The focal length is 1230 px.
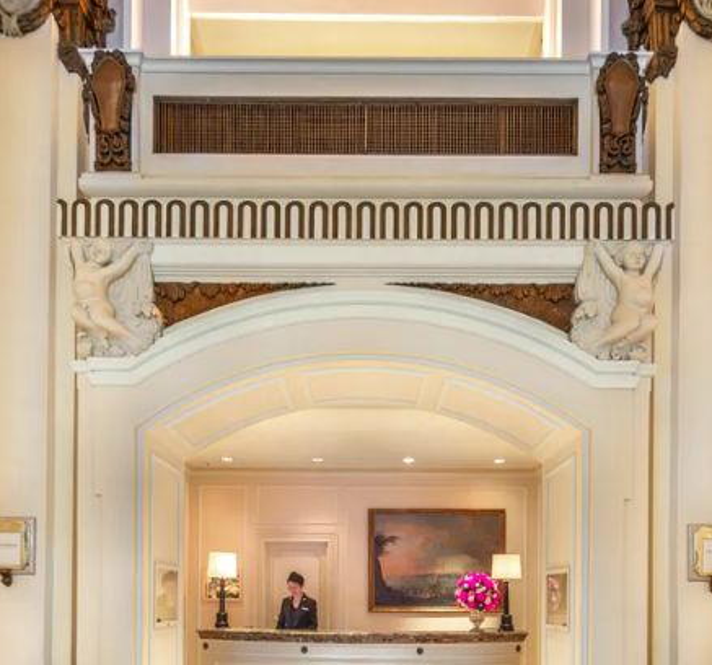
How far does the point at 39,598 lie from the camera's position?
7.48 m

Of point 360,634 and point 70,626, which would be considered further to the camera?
point 360,634

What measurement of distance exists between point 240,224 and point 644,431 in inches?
109

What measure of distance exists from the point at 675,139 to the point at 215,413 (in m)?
3.39

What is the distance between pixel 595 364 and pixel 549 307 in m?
0.46

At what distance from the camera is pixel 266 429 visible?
10969 mm

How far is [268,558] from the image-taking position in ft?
44.7

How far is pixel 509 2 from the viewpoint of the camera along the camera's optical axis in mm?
9184

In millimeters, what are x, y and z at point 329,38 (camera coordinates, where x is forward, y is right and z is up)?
(9913, -208, 2345)

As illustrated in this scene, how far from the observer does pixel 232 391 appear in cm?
766

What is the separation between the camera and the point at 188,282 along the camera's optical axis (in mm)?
7642

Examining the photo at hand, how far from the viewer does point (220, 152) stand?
7.88m

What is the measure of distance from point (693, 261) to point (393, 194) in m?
1.90

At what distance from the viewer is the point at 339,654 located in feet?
32.5

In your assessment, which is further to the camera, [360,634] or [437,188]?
[360,634]

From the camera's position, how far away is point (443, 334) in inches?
299

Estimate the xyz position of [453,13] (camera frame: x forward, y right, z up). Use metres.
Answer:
(9.26, 0.73, 2.37)

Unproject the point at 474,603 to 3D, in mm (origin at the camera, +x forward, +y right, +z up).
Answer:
(10638, 1030, -2350)

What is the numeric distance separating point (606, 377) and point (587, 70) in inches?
77.3

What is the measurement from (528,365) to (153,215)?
2.47m
